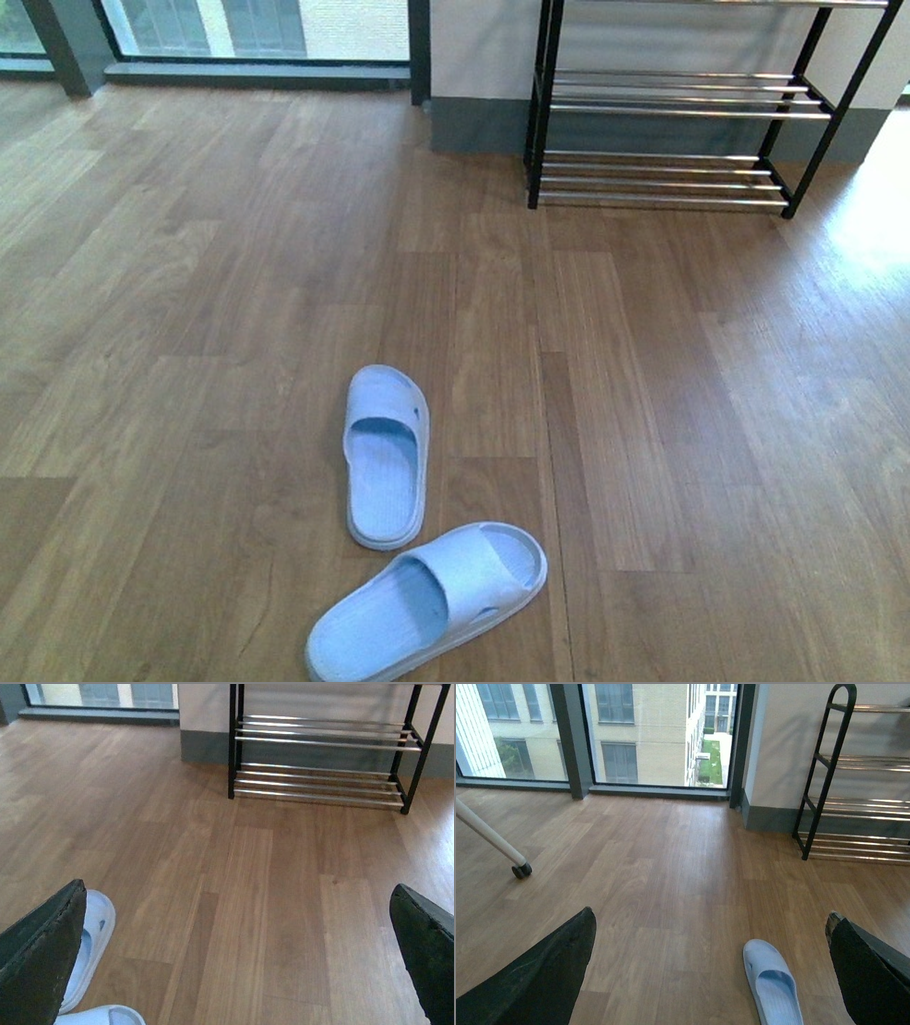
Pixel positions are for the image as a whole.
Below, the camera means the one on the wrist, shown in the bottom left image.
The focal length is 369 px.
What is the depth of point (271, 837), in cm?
95.5
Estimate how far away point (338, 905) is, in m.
0.752
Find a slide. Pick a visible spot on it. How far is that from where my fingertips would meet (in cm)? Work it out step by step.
Where the fingertips would meet: at (237, 892), depth ≈ 10.0 cm
Slide: at (90, 939), depth ≈ 66.1 cm
Forward = object depth − fingertip depth = 66.1 − 10.0 = 56.1 cm
Right of the fingertips ≈ -22.1 cm
Down from the fingertips ≈ 21.1 cm
Total distance = √(forward² + right² + down²) = √(56.1² + (-22.1)² + 21.1²) = 63.9 cm
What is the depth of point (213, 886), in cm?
80.6
